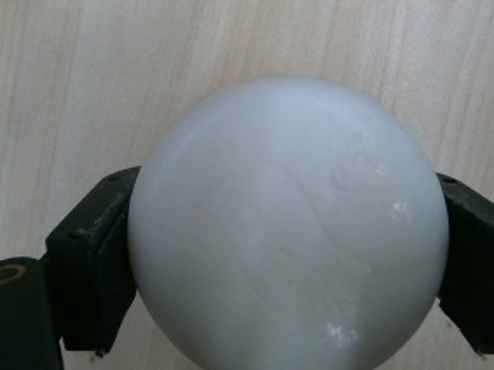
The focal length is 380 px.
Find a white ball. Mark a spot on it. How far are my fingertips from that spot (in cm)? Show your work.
Where the fingertips would meet: at (277, 189), depth ≈ 11.2 cm
White ball: at (290, 220), depth ≈ 6.7 cm
Ahead = object depth - fingertip depth = 6.7 - 11.2 = -4.5 cm
Right of the fingertips ≈ -0.2 cm
Down from the fingertips ≈ 0.3 cm
Straight-line distance = sqrt(ahead^2 + right^2 + down^2) = sqrt((-4.5)^2 + (-0.2)^2 + 0.3^2) = 4.5 cm
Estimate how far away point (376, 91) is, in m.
0.127
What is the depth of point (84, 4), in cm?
12.5
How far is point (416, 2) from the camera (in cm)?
12.6
